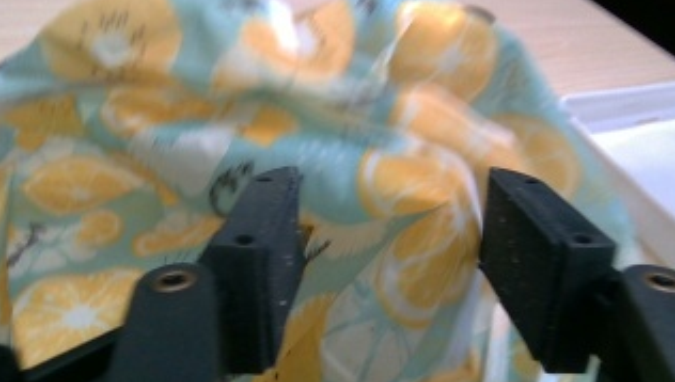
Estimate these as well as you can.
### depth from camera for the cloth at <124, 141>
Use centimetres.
13.1 cm

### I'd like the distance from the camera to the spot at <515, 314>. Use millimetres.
89 mm

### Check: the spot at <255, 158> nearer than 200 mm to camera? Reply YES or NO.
YES

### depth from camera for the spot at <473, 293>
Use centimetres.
11.1 cm

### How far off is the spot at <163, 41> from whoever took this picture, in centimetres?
12.5 cm

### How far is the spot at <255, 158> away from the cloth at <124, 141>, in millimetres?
44 mm

